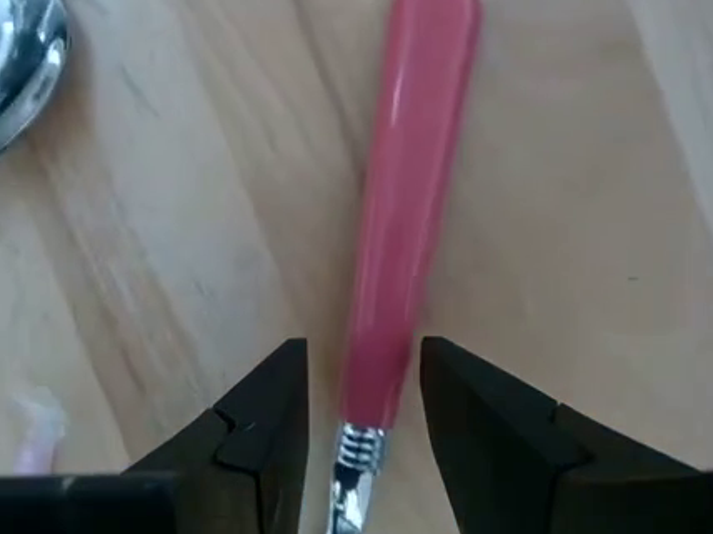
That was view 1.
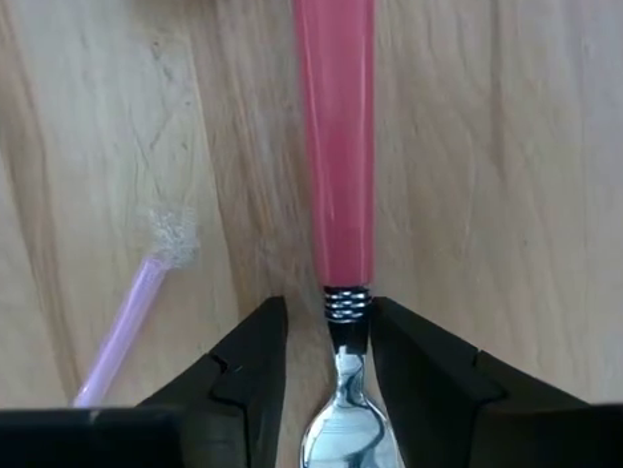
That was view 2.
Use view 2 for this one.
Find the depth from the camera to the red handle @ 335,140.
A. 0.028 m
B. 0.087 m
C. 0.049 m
B
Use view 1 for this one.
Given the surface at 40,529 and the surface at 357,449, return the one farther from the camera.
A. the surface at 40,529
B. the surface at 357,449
B
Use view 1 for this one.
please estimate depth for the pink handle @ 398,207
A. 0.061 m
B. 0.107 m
B
